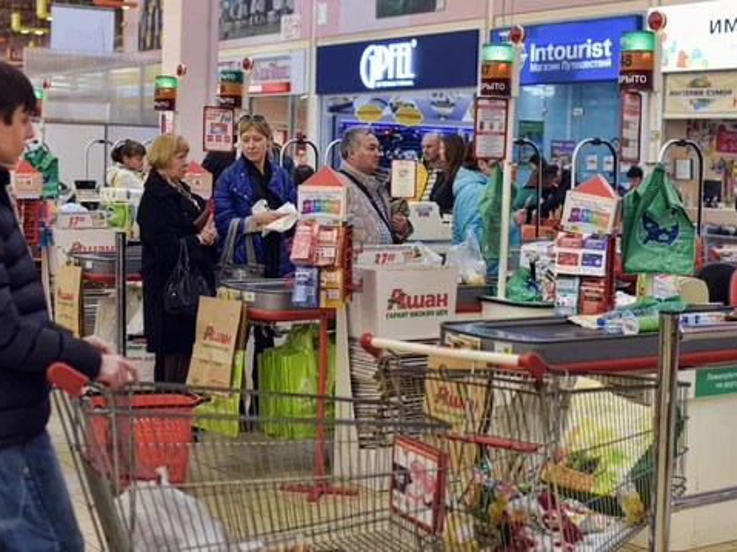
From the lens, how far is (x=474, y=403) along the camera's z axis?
368cm

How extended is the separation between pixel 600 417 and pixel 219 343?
2772 millimetres

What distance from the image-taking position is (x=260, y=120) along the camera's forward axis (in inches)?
283

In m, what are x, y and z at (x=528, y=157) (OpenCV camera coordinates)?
(1.99, -1.47, 15.93)

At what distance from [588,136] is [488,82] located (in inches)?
372

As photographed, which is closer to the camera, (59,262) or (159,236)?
(159,236)

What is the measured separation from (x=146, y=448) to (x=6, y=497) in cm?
50

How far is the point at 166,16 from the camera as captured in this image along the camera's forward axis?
1392cm

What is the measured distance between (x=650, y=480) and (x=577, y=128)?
39.3ft

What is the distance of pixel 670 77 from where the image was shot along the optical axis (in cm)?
1397

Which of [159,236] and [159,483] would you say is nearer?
[159,483]

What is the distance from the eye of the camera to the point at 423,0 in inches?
694

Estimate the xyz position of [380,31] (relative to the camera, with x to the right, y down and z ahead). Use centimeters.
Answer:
(18, -352, 1850)

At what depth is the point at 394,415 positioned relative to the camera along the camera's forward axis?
16.3 feet

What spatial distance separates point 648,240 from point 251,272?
232 centimetres

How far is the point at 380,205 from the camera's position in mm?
6527

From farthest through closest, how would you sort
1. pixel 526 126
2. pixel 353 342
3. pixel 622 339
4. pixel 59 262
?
pixel 526 126, pixel 59 262, pixel 353 342, pixel 622 339

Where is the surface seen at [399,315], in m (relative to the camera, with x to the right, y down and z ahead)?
(0.14, 0.18, 5.89)

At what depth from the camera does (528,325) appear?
5304 millimetres

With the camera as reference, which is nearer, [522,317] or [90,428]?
[90,428]

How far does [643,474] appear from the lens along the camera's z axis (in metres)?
4.05

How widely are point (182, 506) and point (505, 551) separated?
1.04 meters

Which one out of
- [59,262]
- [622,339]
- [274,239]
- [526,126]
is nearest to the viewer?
[622,339]
